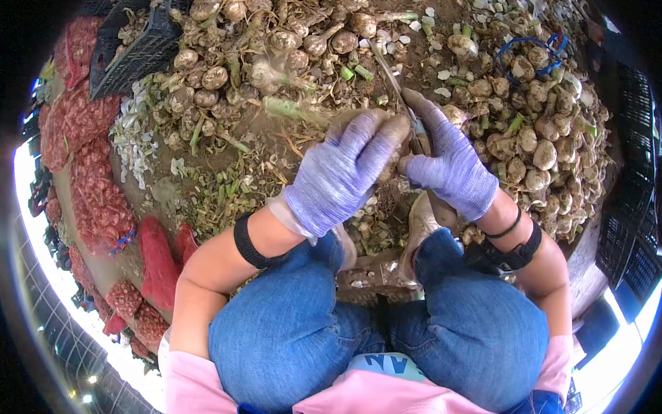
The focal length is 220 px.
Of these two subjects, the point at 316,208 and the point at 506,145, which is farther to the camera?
the point at 506,145

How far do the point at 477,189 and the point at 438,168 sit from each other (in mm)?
43

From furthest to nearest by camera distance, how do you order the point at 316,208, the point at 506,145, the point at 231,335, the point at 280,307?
the point at 506,145
the point at 316,208
the point at 280,307
the point at 231,335

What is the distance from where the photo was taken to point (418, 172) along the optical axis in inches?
7.09

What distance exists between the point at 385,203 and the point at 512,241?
1.182ft

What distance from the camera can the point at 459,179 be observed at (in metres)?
0.166

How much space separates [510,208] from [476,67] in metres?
0.374

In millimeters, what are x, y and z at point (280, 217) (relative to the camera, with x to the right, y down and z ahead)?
(-52, 11, 219)

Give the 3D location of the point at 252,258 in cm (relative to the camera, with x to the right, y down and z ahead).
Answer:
(-9.1, 5.9, 23.2)

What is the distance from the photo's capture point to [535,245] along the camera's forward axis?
154 millimetres

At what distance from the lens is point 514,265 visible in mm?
175

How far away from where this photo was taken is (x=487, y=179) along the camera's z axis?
165 millimetres

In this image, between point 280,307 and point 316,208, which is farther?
point 316,208

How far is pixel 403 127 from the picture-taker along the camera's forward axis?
6.89 inches

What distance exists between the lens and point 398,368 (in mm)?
170

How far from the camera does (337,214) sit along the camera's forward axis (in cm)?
21.5

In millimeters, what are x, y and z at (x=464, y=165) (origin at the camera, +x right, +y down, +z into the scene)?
(121, -38, 167)

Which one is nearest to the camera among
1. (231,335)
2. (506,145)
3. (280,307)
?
(231,335)

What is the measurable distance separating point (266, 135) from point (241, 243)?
13.46 inches

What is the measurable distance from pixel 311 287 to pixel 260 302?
65 mm

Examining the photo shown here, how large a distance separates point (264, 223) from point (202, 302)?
0.410ft

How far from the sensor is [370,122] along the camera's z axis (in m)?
0.174
